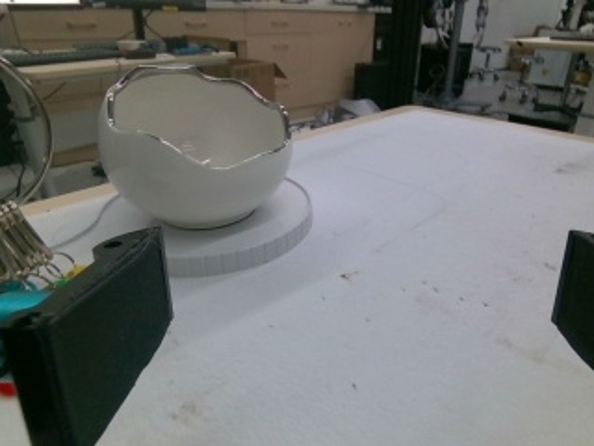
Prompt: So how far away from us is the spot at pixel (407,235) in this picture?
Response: 12.4 in

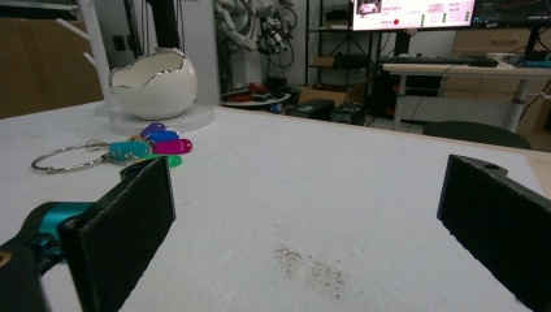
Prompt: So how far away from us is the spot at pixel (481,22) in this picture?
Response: 54.4 in

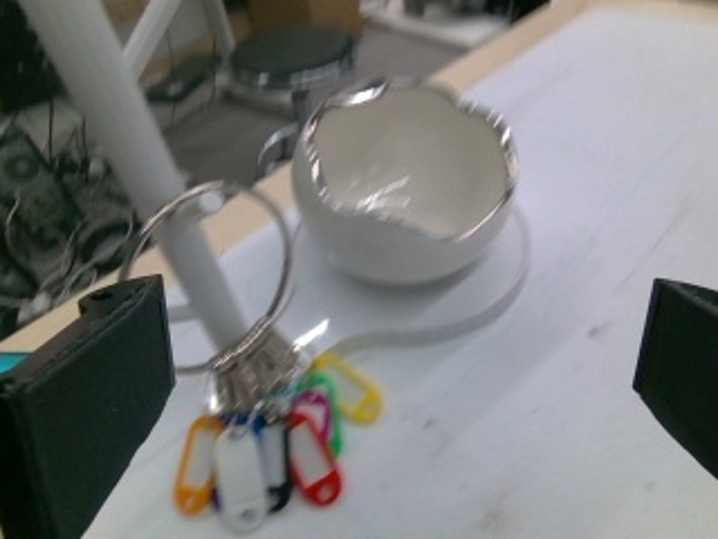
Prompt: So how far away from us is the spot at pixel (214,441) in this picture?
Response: 9.9 in

